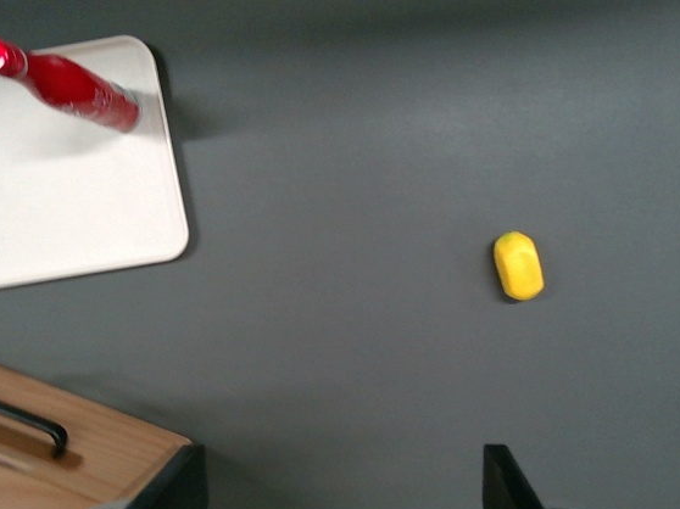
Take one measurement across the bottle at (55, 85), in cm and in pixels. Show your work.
Actual span ≈ 4.6 cm
Endpoints: (47, 103), (69, 60)
Apparent span = √((69 - 47)² + (103 - 60)²) = 48 px
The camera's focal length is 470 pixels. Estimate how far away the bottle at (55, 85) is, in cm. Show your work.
Distance = focal length × actual span / apparent span = 470 × 4.6 / 48 = 45.0 cm
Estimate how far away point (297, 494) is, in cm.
61.4
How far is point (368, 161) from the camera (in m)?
0.558
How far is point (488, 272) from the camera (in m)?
0.573
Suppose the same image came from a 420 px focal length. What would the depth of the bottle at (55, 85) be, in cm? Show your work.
Distance = focal length × actual span / apparent span = 420 × 4.6 / 48 = 40.2 cm
